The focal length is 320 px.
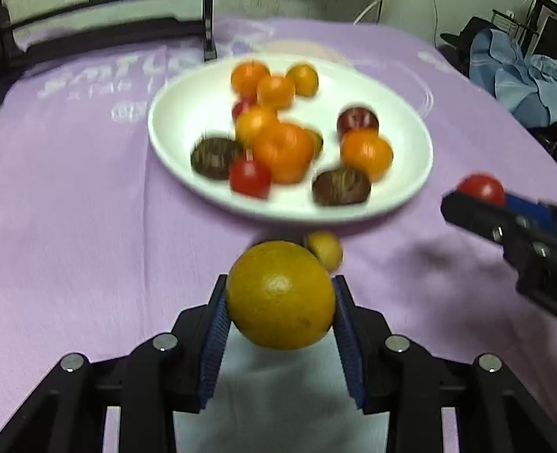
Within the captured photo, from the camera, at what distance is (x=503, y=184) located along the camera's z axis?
0.275 m

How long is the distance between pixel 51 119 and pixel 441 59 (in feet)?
2.041

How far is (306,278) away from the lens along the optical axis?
100 mm

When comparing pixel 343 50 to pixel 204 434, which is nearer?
pixel 204 434

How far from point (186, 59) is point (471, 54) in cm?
98.9

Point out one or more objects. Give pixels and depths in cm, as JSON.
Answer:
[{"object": "white plate", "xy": [187, 117], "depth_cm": 28.0}, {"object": "purple tablecloth", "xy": [21, 236], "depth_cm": 18.5}, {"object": "red tomato", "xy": [480, 189], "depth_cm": 14.0}, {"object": "yellow-orange citrus", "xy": [280, 295], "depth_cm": 9.5}]

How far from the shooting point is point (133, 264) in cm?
18.9

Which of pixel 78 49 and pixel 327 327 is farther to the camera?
pixel 78 49

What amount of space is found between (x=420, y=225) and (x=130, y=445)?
241mm

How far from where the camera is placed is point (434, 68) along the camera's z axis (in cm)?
43.0

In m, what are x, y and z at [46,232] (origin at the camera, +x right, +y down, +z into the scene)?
(-0.173, 0.008, 0.192)

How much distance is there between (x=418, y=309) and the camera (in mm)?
191

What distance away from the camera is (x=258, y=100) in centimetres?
30.2

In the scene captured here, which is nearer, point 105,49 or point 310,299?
point 310,299

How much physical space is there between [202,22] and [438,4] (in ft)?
3.746

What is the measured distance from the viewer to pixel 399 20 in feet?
3.231

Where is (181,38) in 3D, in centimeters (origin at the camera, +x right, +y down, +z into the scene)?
(-14.0, -26.7, 38.3)

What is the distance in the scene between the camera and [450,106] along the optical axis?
0.357m
